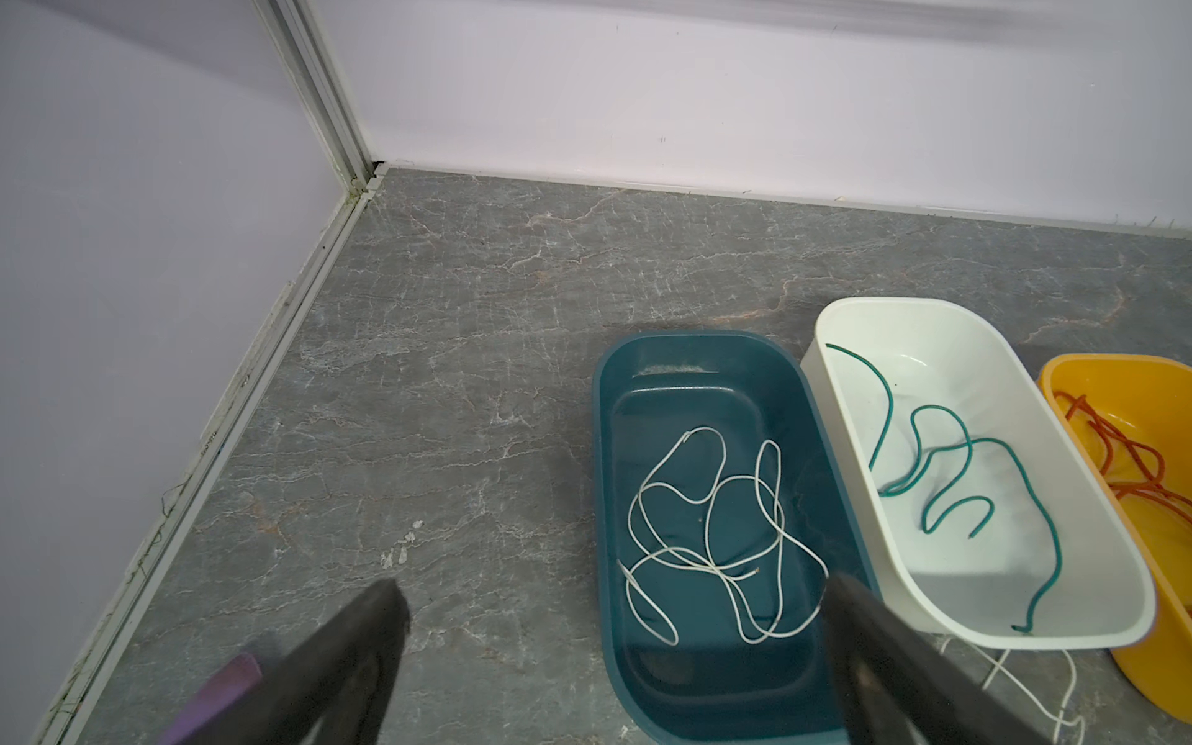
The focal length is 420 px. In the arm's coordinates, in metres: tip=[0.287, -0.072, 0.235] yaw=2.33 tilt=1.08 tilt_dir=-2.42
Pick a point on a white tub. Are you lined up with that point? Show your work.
White tub: pixel (958, 585)
Where the gripper would land, going straight down: (576, 659)
Gap right in the picture ~ 0.280 m
Gap up in the picture ~ 0.041 m
Picture right, in the arm's axes = (cos(yaw), sin(yaw)) = (cos(2.33), sin(2.33)) = (-0.688, 0.725)
Picture up, in the arm's axes = (-sin(yaw), cos(yaw)) = (-0.725, -0.688)
Move = gap right * picture right + gap up * picture up = 0.280 * (-0.688, 0.725) + 0.041 * (-0.725, -0.688) = (-0.222, 0.175) m
Goal = tip + move = (0.287, -0.072) + (-0.222, 0.175) = (0.065, 0.103) m
Length of the move = sqrt((-0.222)**2 + 0.175**2) = 0.283 m
Lined up (within 0.02 m)? 0.283 >= 0.02, so no
